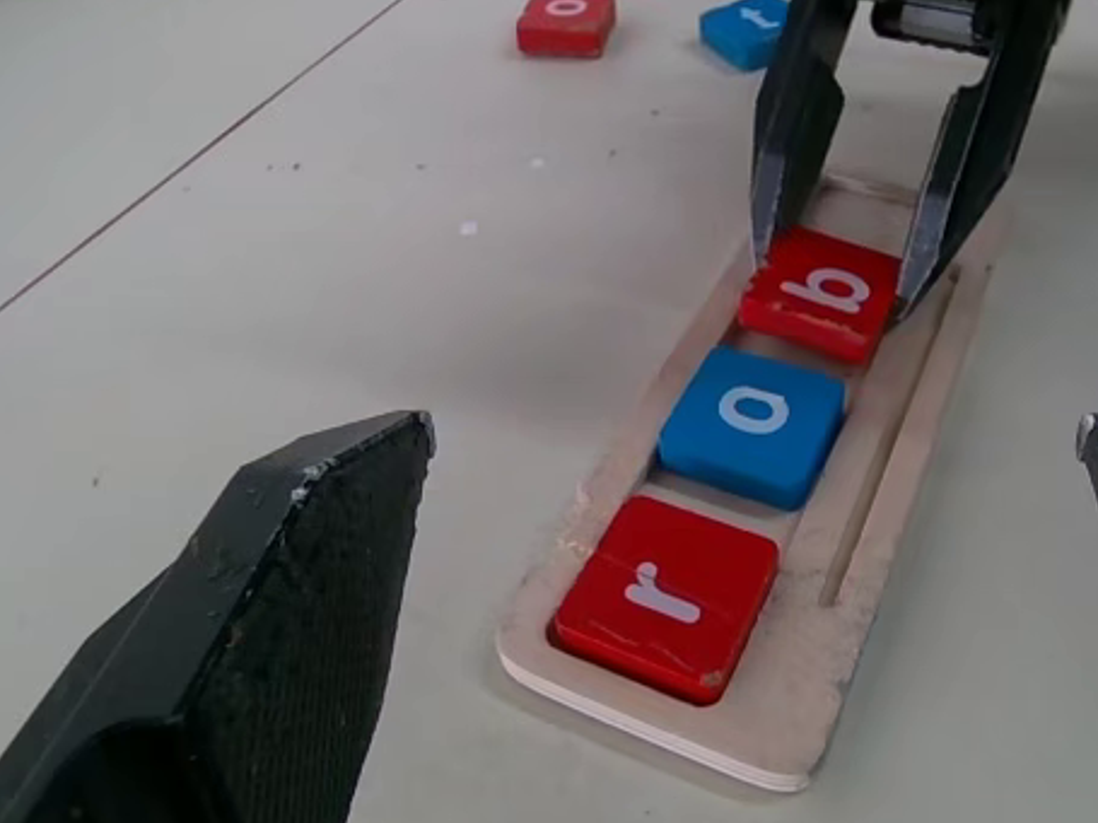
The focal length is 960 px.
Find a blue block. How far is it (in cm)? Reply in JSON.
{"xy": [754, 423], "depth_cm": 19.7}
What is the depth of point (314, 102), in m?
0.317
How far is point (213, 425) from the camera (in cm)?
21.4
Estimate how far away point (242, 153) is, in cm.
29.6
